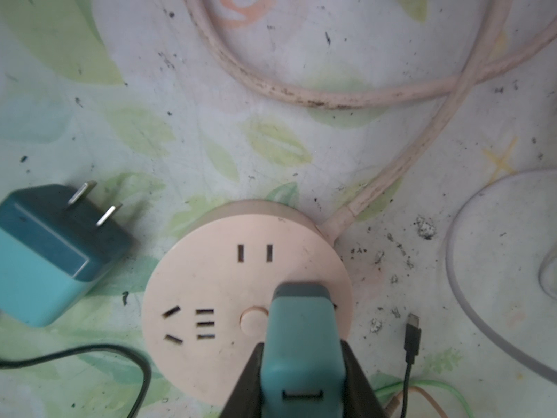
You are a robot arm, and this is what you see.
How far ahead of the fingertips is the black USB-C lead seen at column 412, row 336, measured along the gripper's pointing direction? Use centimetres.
The black USB-C lead seen at column 412, row 336: 5 cm.

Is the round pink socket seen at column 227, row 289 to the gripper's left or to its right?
My answer: left.

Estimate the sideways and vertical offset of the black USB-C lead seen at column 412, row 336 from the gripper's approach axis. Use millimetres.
Move the gripper 77 mm right and 49 mm down.

